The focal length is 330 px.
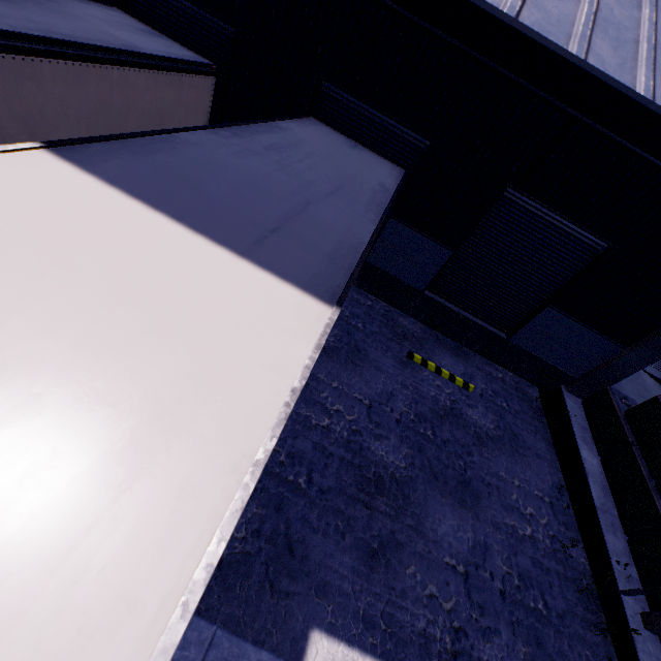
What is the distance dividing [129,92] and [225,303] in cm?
614

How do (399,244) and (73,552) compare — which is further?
(399,244)

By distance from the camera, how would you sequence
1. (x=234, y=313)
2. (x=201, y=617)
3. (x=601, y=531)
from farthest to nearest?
1. (x=601, y=531)
2. (x=201, y=617)
3. (x=234, y=313)

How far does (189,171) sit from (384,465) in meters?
6.15

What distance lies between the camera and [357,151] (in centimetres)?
738

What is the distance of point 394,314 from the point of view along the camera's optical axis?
10984 millimetres

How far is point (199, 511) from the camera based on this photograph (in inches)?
51.8

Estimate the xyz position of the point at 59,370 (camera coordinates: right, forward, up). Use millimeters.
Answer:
(-1210, 1476, -178)

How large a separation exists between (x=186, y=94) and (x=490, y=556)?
1135cm

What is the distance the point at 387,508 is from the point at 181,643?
3740 millimetres

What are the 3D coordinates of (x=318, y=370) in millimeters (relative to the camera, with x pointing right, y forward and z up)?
(-284, 7902, -951)

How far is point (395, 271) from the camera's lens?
32.3 ft

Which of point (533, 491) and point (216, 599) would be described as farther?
point (533, 491)

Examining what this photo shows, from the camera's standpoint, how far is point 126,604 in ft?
3.46

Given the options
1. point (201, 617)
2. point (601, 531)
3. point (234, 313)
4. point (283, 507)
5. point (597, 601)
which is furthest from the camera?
point (601, 531)

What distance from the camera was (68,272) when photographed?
1.87m

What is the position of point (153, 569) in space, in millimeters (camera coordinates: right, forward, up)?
(-611, 1141, -825)

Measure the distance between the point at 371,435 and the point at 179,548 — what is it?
6347mm

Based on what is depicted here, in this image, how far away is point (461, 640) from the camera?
5180mm

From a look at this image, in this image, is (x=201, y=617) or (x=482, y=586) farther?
(x=482, y=586)

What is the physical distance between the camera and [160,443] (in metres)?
1.43

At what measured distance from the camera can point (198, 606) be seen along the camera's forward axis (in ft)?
13.9

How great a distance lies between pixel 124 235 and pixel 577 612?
31.1 ft
